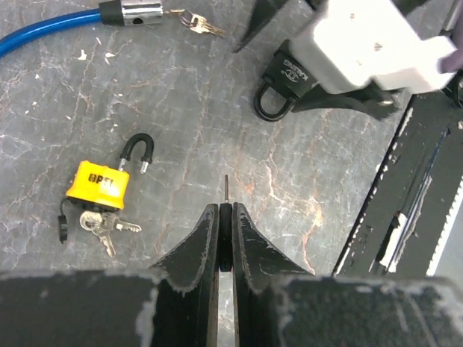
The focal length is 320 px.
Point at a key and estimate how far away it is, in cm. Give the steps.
Pixel: (193, 20)
Opposite edges: (179, 16), (224, 34)
Size in the image = √((224 - 179)² + (34 - 16)²) = 48 px
True size ≈ 5.1 cm
Distance from the camera = focal length × true size / size in the image = 320 × 5.1 / 48 = 34.0 cm
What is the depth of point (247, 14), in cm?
37.2
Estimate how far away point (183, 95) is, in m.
0.342
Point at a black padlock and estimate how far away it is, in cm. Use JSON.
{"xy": [287, 77], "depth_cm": 34.9}
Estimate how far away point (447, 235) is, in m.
0.418
